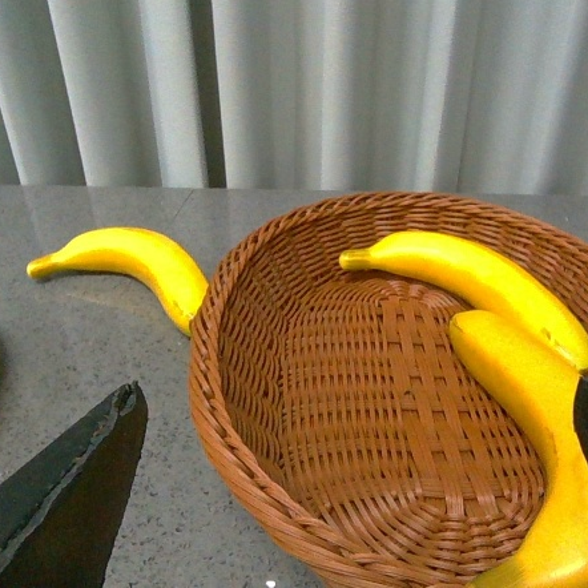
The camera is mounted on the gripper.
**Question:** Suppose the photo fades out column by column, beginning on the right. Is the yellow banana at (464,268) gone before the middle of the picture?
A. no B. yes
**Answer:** B. yes

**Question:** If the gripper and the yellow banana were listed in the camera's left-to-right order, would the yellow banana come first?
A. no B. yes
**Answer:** A. no

